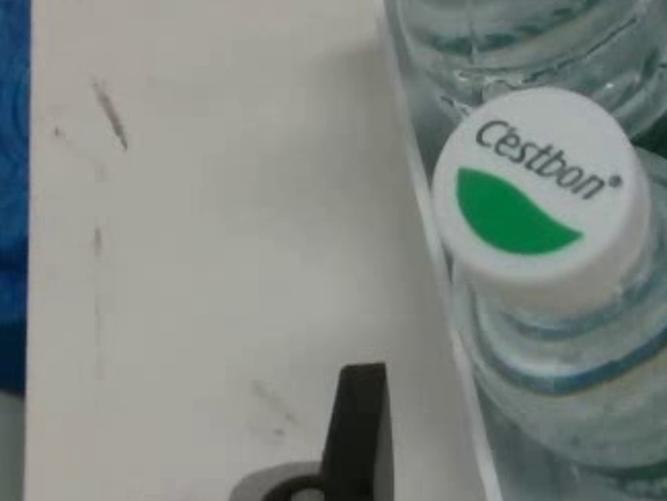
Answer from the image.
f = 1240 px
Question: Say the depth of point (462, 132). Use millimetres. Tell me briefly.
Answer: The depth of point (462, 132) is 192 millimetres.

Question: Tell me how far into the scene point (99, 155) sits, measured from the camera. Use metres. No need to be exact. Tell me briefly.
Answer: From the viewpoint of this photo, point (99, 155) is 0.45 metres away.

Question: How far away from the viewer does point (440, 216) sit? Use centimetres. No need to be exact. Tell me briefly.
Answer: The camera sees point (440, 216) at a depth of 19 centimetres.

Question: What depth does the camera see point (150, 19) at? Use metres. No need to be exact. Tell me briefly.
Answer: From the viewpoint of this photo, point (150, 19) is 0.46 metres away.

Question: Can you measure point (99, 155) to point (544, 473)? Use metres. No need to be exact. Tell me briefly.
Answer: Point (99, 155) and point (544, 473) sit about 0.20 metres from each other.

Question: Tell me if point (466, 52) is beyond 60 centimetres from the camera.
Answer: nope

